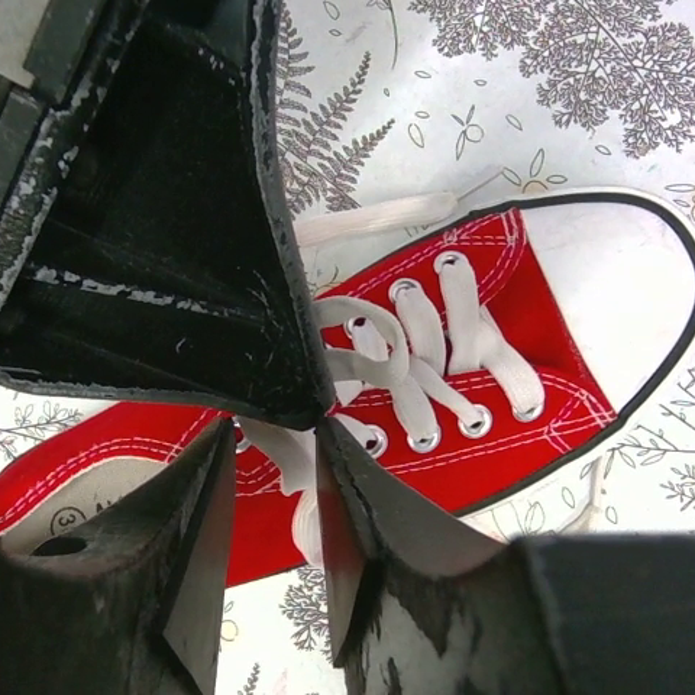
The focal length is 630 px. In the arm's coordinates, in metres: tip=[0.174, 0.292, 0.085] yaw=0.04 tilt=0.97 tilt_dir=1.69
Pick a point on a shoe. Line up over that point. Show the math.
Shoe: at (511, 332)
Going straight down, the gripper lands at: (273, 431)
Offset right in the image ≈ 0.066 m
Offset up in the image ≈ 0.027 m
Image right, in the arm's axes = (cos(yaw), sin(yaw)) = (cos(0.04), sin(0.04)) = (0.999, 0.040)
Image up, in the arm's axes = (-sin(yaw), cos(yaw)) = (-0.040, 0.999)
Move = offset right × image right + offset up × image up = 0.066 × (0.999, 0.040) + 0.027 × (-0.040, 0.999) = (0.065, 0.030) m
Target = tip + move = (0.174, 0.292) + (0.065, 0.030) = (0.239, 0.322) m
Length of the move = √(0.065² + 0.030²) = 0.072 m
Lined up before the move (within 0.02 m)? 0.072 ≥ 0.02, so no
